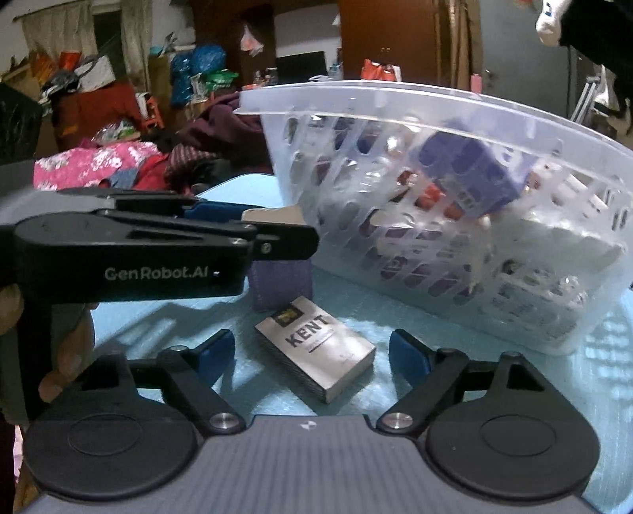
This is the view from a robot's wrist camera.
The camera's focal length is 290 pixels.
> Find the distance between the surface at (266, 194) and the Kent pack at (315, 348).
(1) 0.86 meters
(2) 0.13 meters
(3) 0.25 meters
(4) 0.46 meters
(3) 0.25 meters
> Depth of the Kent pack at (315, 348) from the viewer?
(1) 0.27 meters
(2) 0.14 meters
(2) 0.14 meters
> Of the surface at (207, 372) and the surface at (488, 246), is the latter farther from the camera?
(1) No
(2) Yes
(2) Yes
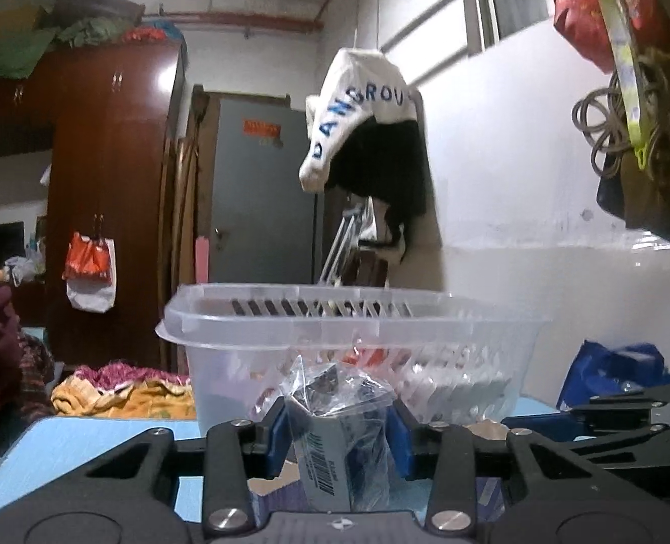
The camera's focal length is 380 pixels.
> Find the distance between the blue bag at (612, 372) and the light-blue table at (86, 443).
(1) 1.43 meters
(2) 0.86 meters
(2) 0.86 meters
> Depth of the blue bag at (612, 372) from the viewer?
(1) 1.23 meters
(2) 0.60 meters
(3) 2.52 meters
(2) 0.60 meters
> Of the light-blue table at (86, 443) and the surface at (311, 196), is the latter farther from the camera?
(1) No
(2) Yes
(2) Yes
